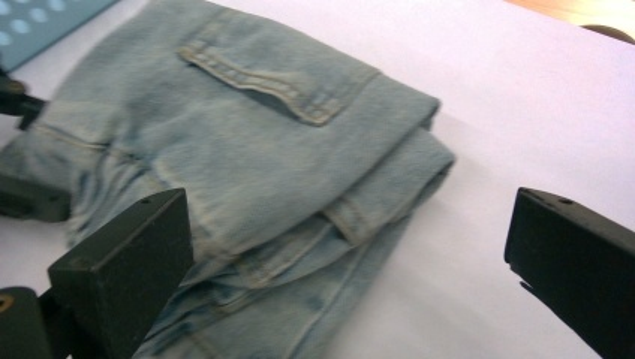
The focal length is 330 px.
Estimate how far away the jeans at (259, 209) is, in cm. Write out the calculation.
Actual size: about 16.8 cm
Edge pixels: (70, 77), (367, 285)
Size in pixels = sqrt((367 - 70)^2 + (285 - 77)^2) = 363 px
Depth = focal length * actual size / size in pixels = 330 * 16.8 / 363 = 15.3 cm
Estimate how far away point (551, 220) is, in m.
0.08
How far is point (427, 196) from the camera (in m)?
0.15
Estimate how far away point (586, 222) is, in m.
0.07
